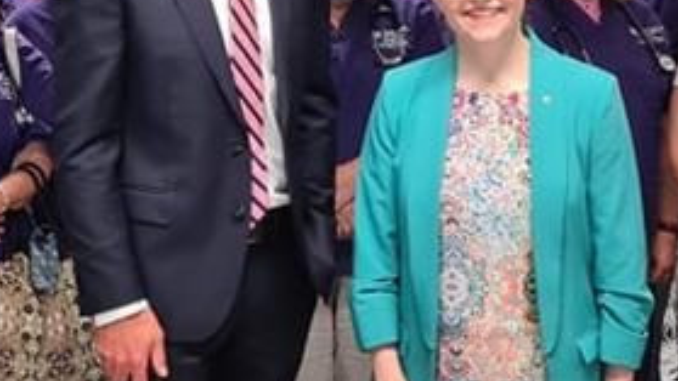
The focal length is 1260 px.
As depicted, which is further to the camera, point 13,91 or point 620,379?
point 13,91

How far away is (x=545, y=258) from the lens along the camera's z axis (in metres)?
2.01

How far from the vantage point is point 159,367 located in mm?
1923

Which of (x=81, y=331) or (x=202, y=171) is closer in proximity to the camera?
(x=202, y=171)

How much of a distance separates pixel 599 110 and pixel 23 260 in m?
1.38

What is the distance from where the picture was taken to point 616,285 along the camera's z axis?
203cm

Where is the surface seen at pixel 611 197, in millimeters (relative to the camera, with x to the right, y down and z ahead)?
(433, 11, 2019)

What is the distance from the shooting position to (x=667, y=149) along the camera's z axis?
287cm

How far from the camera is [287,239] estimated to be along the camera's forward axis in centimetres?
208

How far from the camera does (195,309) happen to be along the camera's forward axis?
195 centimetres

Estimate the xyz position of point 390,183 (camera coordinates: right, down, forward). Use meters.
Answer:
(0.08, -0.01, 2.08)

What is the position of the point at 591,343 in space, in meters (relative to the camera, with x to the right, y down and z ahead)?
(0.40, 0.24, 2.04)

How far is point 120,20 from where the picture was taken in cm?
188

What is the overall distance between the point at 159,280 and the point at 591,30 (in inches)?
51.9

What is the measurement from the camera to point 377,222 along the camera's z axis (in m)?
2.08

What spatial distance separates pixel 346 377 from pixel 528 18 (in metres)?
0.92

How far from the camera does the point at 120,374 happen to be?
76.1 inches

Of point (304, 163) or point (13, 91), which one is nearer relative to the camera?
point (304, 163)

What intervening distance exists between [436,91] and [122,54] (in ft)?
1.70

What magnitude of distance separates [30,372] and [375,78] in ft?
3.22

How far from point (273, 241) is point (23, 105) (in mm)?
1028
